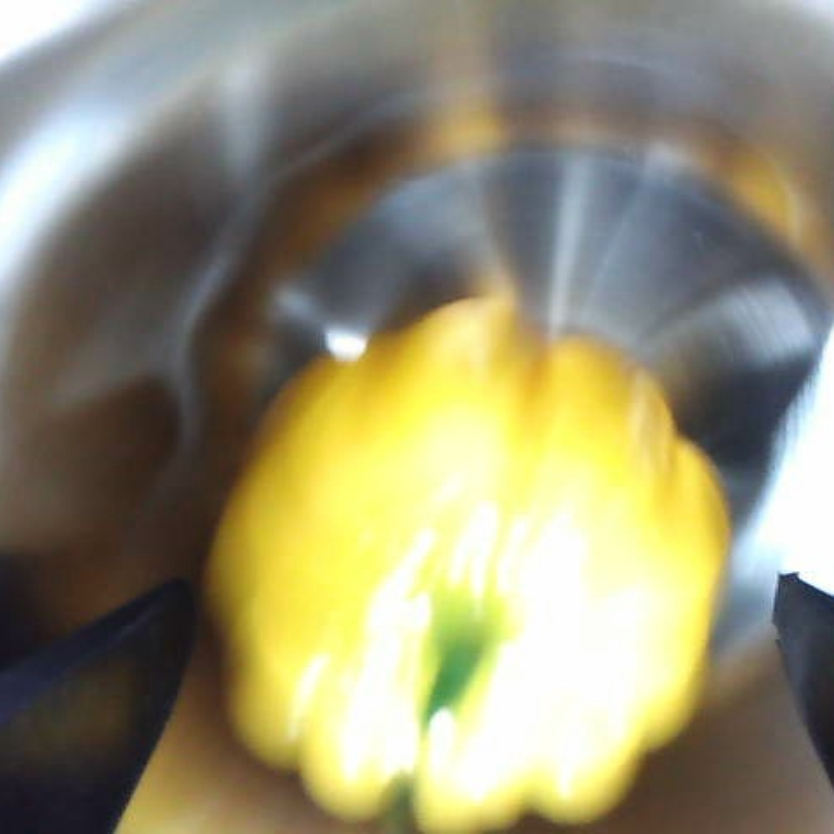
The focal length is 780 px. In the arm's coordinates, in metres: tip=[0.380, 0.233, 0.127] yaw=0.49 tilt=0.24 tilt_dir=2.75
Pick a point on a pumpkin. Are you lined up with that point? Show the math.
Pumpkin: pixel (469, 643)
Where the gripper would land: (489, 602)
Gap right in the picture ≈ 0.000 m
Gap up in the picture ≈ 0.002 m
Picture right, in the arm's axes = (cos(yaw), sin(yaw)) = (cos(0.49), sin(0.49)) = (0.882, 0.471)
Picture up, in the arm's axes = (-sin(yaw), cos(yaw)) = (-0.471, 0.882)
Move = gap right × picture right + gap up × picture up = 0.000 × (0.882, 0.471) + 0.002 × (-0.471, 0.882) = (-0.001, 0.002) m
Target = tip + move = (0.380, 0.233) + (-0.001, 0.002) = (0.379, 0.235) m
Length of the move = √((-0.001)² + 0.002²) = 0.002 m
Lined up (within 0.02 m)? 0.002 < 0.02, so yes
